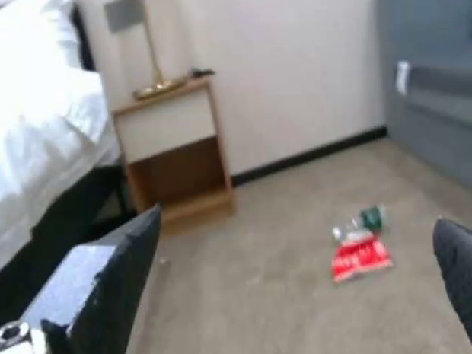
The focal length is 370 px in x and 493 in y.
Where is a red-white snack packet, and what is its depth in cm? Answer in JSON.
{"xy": [364, 256], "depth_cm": 106.9}
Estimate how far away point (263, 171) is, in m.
1.94
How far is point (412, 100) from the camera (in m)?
1.50
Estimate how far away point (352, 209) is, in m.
1.40
